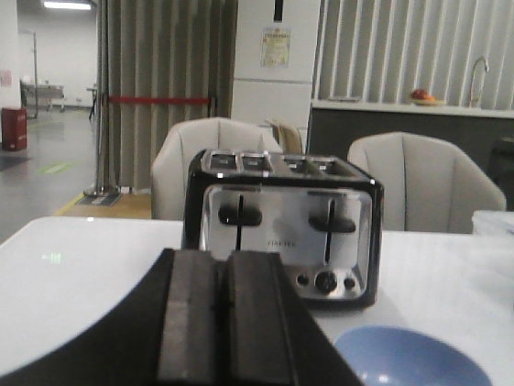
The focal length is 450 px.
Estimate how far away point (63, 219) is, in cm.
91.8
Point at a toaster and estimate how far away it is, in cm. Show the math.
Location: (309, 209)
Endpoints: (184, 220), (380, 235)
Apparent size = sqrt((380 - 184)**2 + (235 - 220)**2) = 197 px
True size ~ 25.0 cm
Depth = focal length * true size / apparent size = 450 * 25.0 / 197 = 57.1 cm
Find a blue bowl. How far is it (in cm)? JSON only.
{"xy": [423, 380], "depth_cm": 43.9}
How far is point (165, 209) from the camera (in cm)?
141.6
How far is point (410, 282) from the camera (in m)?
0.710
